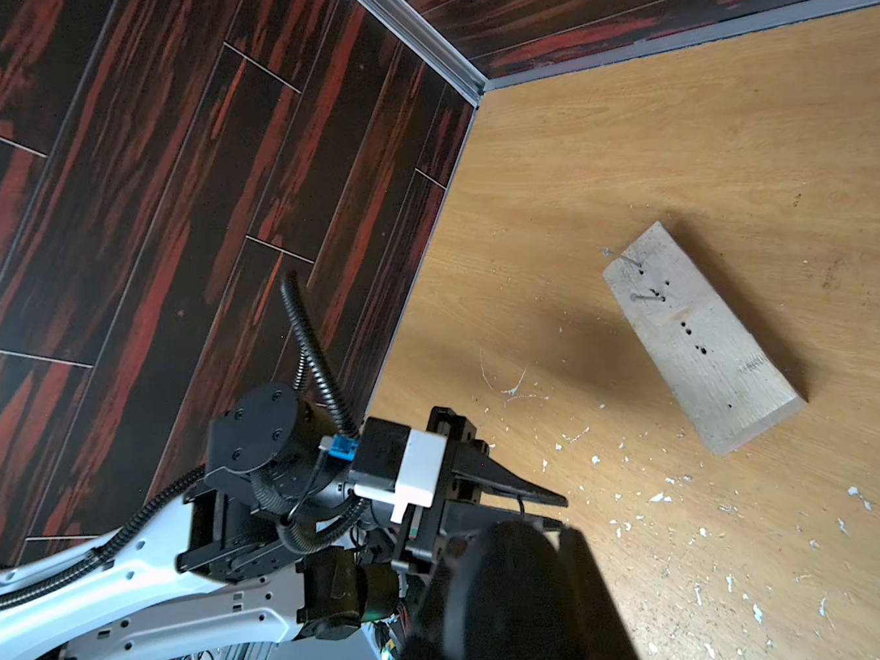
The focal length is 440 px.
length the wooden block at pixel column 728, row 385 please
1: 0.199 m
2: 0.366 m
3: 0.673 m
1
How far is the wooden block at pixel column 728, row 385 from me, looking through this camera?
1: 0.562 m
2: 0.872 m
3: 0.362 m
3
